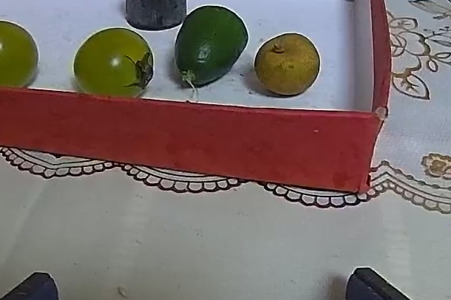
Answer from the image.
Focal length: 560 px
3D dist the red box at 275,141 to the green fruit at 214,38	3.1 inches
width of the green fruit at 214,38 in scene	1.2 inches
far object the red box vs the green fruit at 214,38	the green fruit
